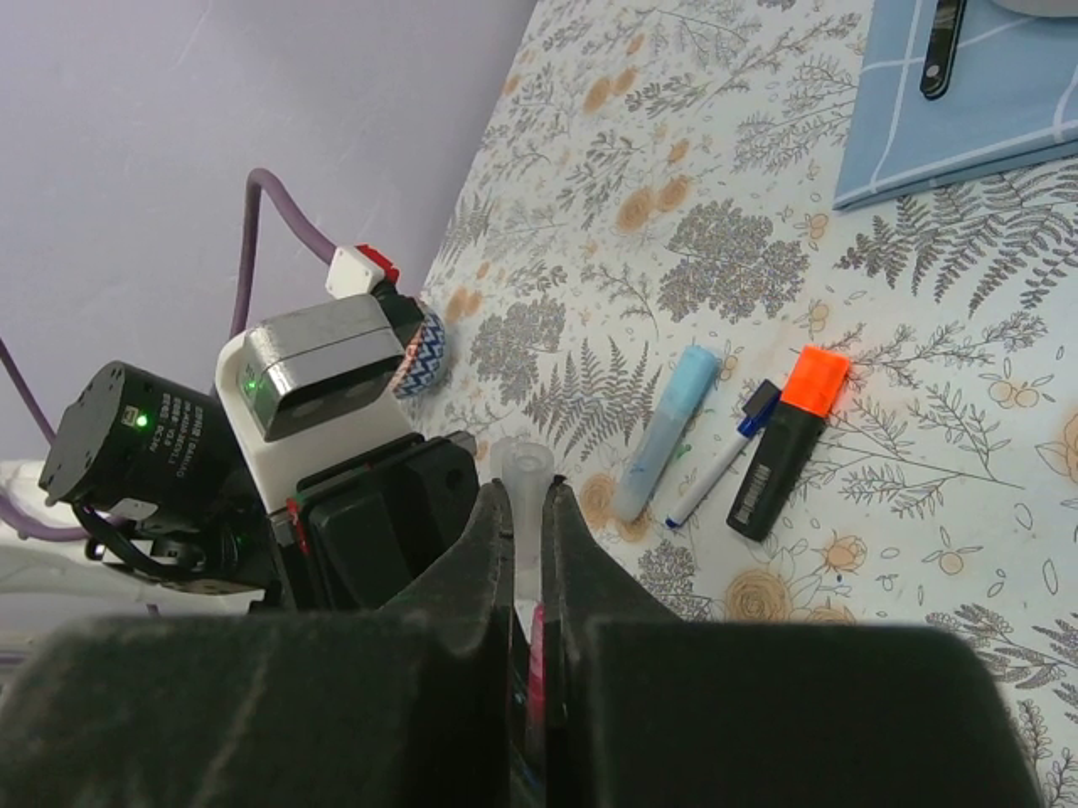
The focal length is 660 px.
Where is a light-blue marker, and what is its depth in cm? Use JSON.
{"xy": [698, 366], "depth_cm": 40.3}
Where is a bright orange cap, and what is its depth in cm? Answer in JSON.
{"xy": [817, 377], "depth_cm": 33.7}
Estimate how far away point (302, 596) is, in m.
0.223
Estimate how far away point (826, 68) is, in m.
0.416
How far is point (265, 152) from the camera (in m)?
0.755
